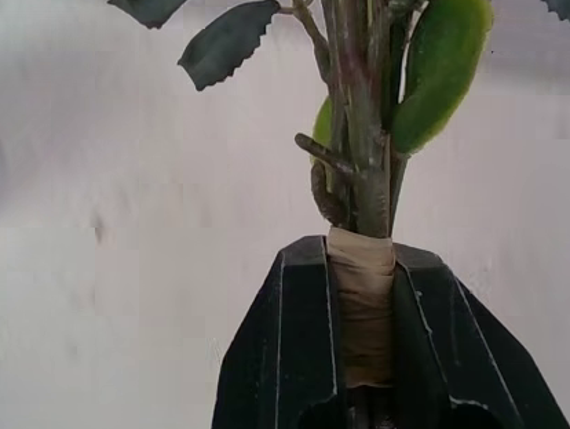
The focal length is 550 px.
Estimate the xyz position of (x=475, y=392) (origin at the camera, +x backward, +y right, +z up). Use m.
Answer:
(-0.062, 0.022, -0.021)

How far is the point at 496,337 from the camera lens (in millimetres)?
69

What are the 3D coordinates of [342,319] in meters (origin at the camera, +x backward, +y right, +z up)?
(-0.084, 0.009, -0.016)

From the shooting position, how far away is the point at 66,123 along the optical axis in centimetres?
25.1

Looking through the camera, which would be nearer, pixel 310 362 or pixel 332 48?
pixel 310 362

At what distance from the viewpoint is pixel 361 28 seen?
84 mm

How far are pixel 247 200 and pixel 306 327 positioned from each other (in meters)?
0.158

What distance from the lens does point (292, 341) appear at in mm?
68

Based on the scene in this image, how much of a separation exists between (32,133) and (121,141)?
0.139 ft

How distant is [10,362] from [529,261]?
0.648 ft

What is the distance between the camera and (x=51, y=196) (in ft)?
0.771

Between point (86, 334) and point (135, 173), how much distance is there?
0.231ft

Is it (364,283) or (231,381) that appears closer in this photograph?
(231,381)

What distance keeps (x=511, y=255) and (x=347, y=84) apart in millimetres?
147

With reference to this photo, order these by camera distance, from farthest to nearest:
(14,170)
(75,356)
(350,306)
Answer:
(14,170)
(75,356)
(350,306)

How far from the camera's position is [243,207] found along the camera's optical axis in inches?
8.84

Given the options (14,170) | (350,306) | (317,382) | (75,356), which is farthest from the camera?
(14,170)

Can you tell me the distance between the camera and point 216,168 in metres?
0.234

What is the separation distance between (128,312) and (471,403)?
0.168 metres

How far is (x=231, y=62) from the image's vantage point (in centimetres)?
10.5

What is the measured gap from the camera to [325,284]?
0.080 meters

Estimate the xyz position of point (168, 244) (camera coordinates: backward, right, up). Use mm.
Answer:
(-220, -46, -12)
